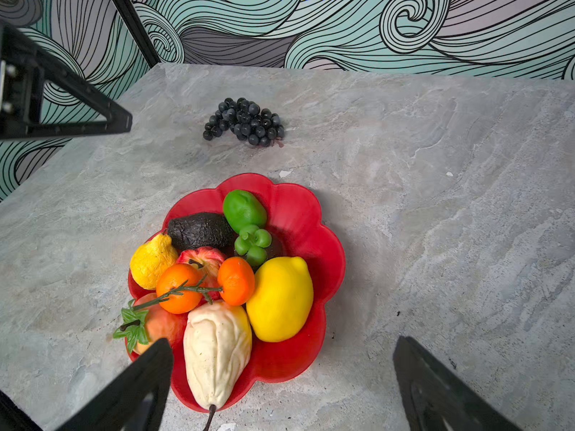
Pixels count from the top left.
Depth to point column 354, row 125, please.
Point column 354, row 125 sits about 445 millimeters away.
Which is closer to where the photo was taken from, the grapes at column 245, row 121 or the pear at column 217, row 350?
The pear.
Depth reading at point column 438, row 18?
Around 448 millimeters.
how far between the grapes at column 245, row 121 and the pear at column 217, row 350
Around 338 millimeters, point to point.
